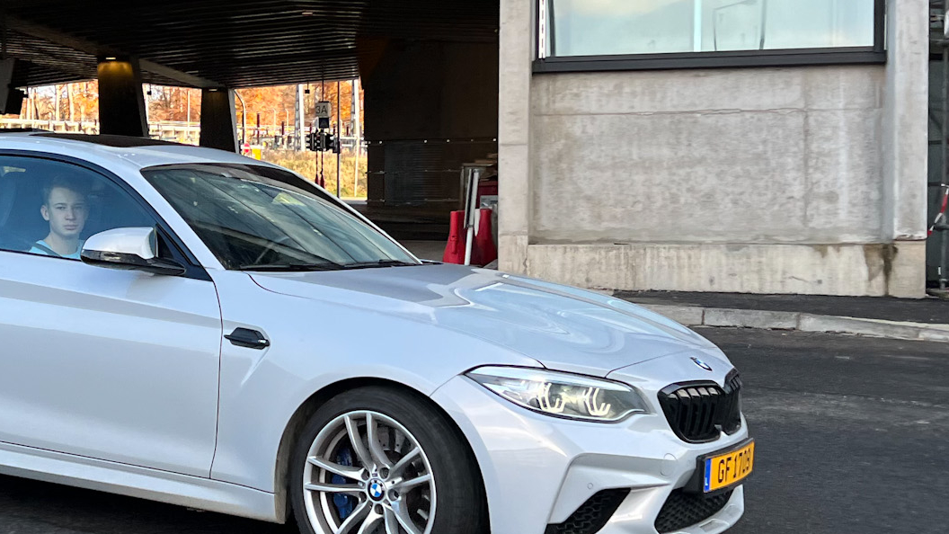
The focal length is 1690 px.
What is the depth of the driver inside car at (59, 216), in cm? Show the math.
Endpoints: (71, 186), (52, 255)
Actual size ≈ 26.1 cm
Size in pixels = √((71 - 52)² + (255 - 186)²) = 72 px
Distance from the camera = focal length · actual size / size in pixels = 1690 · 26.1 / 72 = 612.6 cm
